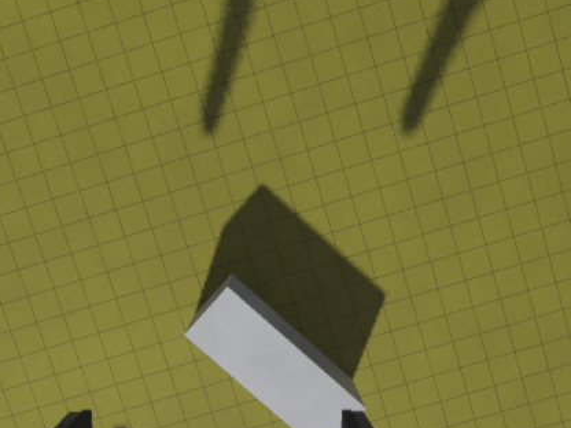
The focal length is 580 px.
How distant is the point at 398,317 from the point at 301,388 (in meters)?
0.047

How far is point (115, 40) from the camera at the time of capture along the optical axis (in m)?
0.193

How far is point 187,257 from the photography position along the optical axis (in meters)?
0.197

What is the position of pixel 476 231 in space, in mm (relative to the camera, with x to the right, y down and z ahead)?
(65, 6, 201)

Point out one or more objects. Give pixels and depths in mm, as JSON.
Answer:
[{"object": "block", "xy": [275, 362], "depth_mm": 173}]

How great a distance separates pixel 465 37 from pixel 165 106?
0.337ft

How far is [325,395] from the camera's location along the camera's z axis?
17.5 centimetres

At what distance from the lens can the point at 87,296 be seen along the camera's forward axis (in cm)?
19.6

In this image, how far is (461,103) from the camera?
199mm

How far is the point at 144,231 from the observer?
19.6 cm

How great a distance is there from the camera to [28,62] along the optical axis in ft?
0.629

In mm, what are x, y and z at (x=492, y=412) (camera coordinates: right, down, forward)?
(73, 70, 204)

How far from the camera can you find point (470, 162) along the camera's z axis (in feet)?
0.656
